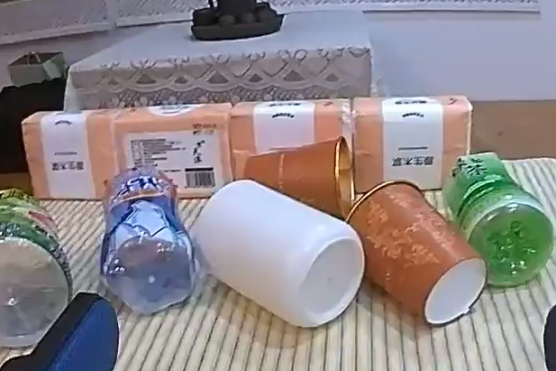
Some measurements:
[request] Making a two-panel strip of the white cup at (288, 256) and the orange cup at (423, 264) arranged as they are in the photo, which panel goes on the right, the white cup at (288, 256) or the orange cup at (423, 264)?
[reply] the orange cup
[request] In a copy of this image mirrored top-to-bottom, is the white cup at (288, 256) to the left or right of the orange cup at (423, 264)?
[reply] left
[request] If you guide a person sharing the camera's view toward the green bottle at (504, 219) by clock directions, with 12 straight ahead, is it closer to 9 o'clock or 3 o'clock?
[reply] 3 o'clock
